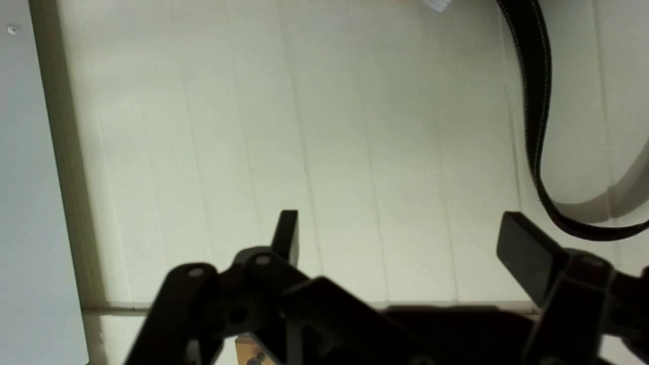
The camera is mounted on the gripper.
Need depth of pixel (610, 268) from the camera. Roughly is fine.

That's 11 centimetres.

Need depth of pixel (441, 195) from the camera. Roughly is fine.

That's 43 centimetres.

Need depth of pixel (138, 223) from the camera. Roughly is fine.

That's 57 centimetres.

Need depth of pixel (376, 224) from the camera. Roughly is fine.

That's 46 centimetres.

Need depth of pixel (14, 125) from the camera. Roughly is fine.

That's 50 centimetres.

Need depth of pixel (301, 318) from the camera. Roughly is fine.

That's 9 centimetres.

